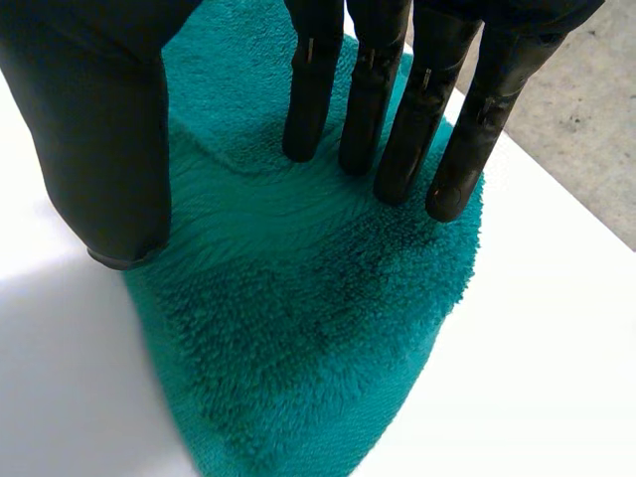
1. Which object lies further away from the lens, pixel (503, 191) or pixel (555, 191)?
a) pixel (503, 191) b) pixel (555, 191)
b
2. What is the true 3D distance from pixel (555, 191) to pixel (628, 236)?
a) 0.07 metres b) 0.15 metres
b
3. Q: distance between pixel (541, 83) and pixel (611, 143)?
a) 0.28 metres b) 0.13 metres c) 1.24 metres d) 0.59 metres
b
4. What's the distance from my viewpoint to pixel (628, 236)?
a) 1.10 metres b) 0.57 metres c) 0.29 metres d) 0.15 metres
b
5. How far does the camera sit from pixel (593, 221)?
a) 0.55 metres b) 1.00 metres c) 1.83 metres
a
6. Tell me how far into the scene pixel (611, 143) sits, measured from the camera.
a) 1.50 metres b) 2.46 metres c) 0.91 metres d) 0.56 metres
d
7. What distance separates pixel (551, 224) from the camera?
a) 0.39 metres b) 0.79 metres
a
